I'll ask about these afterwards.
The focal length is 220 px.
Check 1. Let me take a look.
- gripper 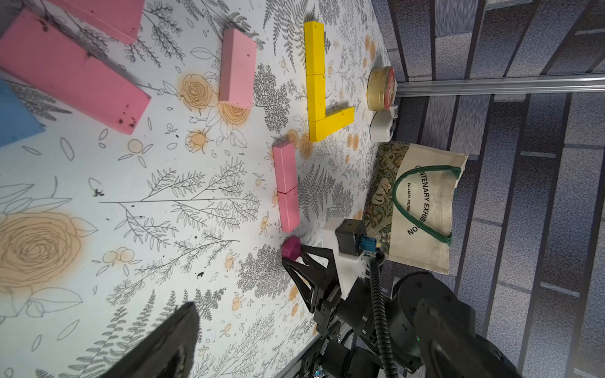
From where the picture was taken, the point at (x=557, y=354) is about 56 centimetres away.
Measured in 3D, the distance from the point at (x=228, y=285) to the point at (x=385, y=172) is 54 centimetres.
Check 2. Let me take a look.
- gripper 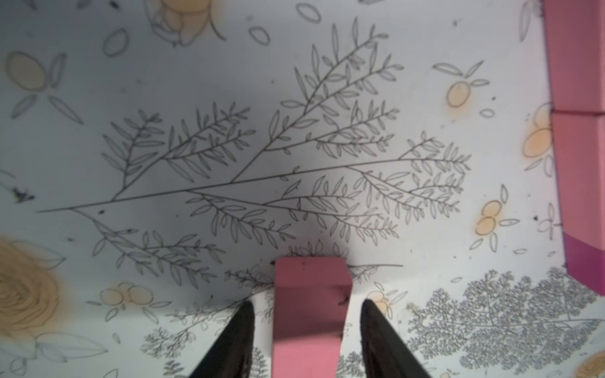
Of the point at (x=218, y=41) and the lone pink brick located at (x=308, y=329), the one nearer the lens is the point at (x=218, y=41).
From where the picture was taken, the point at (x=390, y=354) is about 7 centimetres away.
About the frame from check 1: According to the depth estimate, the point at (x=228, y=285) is 26 centimetres from the camera.
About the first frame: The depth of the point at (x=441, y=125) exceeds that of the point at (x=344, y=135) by 28 centimetres.
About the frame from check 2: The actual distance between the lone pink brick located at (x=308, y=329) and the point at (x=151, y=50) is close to 10 centimetres.
